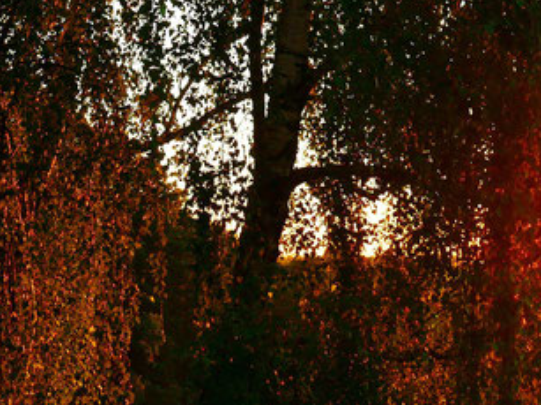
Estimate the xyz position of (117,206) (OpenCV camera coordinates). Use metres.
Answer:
(-1.06, 0.03, 8.60)

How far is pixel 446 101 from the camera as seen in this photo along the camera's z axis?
5935 millimetres

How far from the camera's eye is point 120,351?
938cm

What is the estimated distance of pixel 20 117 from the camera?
7.85m

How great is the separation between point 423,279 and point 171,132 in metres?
2.09

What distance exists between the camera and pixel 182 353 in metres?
6.45

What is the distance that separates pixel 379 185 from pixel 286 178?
1.86m

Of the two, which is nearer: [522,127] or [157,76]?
[522,127]

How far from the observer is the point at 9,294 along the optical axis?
26.6 feet

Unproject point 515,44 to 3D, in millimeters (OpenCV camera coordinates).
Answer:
(1110, -724, 5896)

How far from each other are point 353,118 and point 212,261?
1.18 m

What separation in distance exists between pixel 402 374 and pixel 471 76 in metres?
1.66

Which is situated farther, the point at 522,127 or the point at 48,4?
the point at 48,4

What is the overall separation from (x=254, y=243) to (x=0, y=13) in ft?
7.18

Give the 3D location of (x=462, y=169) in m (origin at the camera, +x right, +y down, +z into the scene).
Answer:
(0.90, -0.16, 6.11)

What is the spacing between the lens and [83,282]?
8.59m

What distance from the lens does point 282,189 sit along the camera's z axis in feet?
29.3

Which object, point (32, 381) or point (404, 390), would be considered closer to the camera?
point (404, 390)

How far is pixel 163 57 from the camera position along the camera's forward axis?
7.35 m

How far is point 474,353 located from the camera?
5995mm

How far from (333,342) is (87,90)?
2.43 meters
